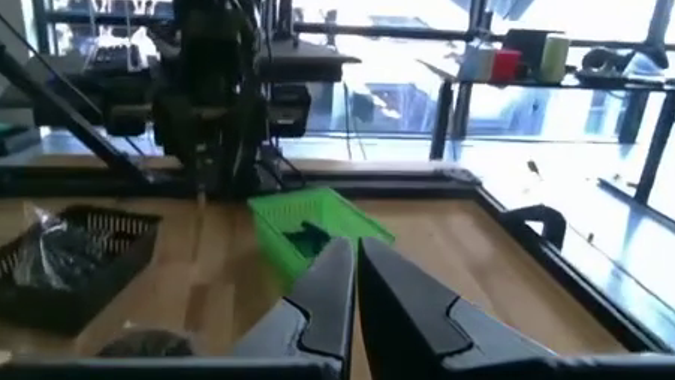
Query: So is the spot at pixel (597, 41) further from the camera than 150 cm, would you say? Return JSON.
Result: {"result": true}
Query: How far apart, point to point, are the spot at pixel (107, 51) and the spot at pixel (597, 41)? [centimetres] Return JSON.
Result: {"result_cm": 352.1}
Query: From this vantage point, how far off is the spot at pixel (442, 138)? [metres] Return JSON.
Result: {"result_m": 2.810}
